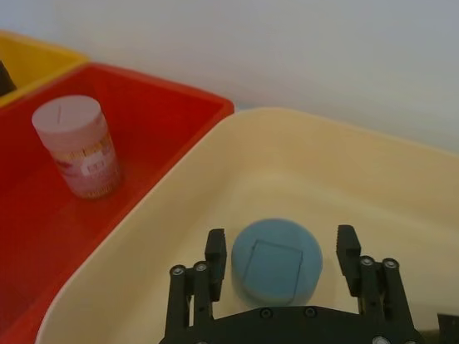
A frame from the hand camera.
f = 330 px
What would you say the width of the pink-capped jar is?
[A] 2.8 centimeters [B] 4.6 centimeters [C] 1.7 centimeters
[B]

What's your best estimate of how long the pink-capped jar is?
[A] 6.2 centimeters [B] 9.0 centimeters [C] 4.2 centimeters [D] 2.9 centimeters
[B]

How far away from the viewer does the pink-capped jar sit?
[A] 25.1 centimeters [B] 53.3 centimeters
[A]

